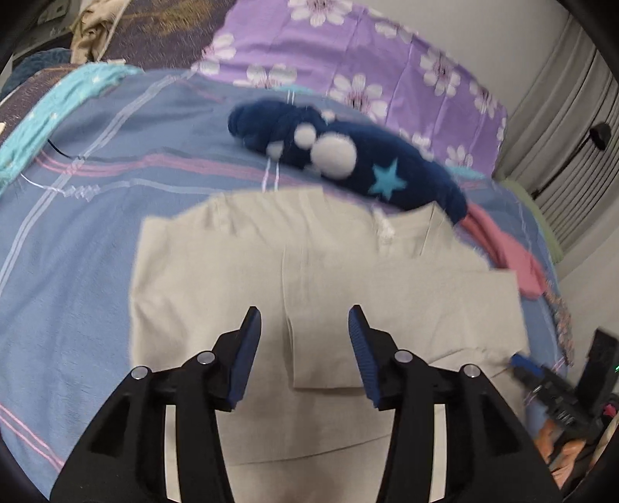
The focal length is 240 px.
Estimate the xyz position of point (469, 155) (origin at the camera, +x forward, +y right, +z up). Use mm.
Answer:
(894, 798, 473)

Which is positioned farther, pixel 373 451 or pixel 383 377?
pixel 373 451

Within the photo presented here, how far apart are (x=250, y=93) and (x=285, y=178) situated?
391 millimetres

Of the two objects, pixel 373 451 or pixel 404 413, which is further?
pixel 373 451

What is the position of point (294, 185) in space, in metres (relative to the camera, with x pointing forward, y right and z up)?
(0.274, -0.014, 0.079)

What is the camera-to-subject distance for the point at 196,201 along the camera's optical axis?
207 millimetres

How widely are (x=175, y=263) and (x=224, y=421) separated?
11.1 centimetres

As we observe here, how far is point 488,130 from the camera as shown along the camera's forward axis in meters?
0.840

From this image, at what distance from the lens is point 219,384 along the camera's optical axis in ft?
0.216

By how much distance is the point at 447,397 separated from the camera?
6.1 cm

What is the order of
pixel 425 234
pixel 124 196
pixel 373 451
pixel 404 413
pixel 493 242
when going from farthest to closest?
pixel 493 242 → pixel 425 234 → pixel 124 196 → pixel 373 451 → pixel 404 413

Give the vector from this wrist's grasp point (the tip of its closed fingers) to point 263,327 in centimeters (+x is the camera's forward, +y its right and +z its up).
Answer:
(2.4, -2.9, -1.7)

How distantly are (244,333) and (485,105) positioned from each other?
1.404 metres

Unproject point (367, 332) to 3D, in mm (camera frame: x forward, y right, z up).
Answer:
(94, 25, -34)

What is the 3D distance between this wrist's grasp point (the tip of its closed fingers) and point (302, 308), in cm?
4.3

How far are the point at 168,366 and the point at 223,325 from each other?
1.88 inches

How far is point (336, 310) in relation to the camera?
0.593 ft

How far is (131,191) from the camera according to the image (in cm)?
18.9

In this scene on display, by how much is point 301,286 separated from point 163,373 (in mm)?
127

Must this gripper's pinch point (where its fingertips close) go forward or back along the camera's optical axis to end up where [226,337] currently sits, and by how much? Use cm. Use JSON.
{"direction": "back", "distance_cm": 4.1}

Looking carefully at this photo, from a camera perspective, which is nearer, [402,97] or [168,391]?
[168,391]

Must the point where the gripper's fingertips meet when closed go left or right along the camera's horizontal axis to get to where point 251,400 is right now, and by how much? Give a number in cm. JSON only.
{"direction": "left", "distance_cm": 3.4}

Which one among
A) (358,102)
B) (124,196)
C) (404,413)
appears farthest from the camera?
(358,102)

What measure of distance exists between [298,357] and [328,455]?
74 mm

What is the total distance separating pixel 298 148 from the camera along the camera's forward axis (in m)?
0.291

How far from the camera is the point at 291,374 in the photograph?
141 millimetres

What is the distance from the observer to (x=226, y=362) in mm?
75
